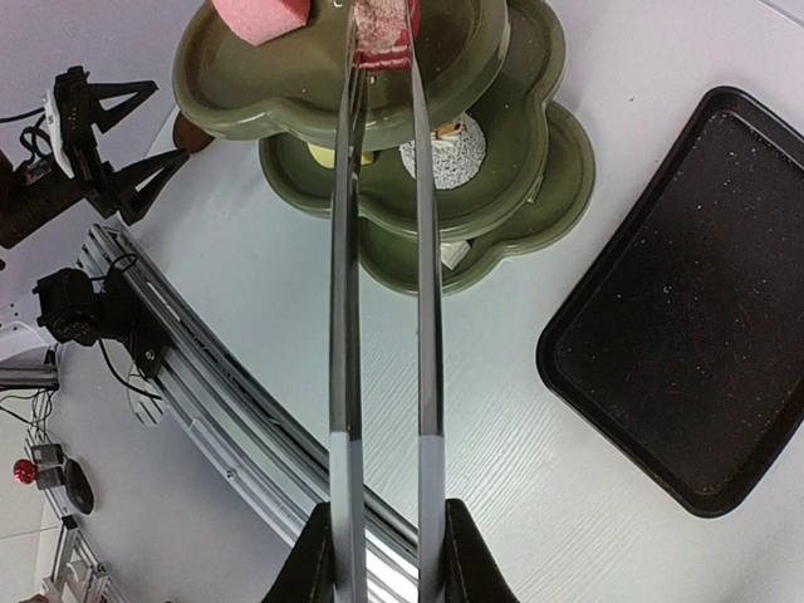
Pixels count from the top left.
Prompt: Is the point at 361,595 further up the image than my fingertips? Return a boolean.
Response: false

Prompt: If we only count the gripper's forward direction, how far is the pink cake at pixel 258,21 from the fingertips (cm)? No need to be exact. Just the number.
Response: 15

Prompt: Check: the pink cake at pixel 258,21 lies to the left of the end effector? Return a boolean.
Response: true

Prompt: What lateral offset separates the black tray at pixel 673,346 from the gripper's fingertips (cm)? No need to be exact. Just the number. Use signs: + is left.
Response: -24

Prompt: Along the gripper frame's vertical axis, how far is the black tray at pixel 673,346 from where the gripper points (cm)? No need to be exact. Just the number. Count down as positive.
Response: 9

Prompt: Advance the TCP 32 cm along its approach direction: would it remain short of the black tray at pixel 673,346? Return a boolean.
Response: false

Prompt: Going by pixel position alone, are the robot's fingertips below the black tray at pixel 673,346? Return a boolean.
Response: true

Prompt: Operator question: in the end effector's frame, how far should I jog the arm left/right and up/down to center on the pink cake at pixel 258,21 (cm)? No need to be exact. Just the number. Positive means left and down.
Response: 6, -13

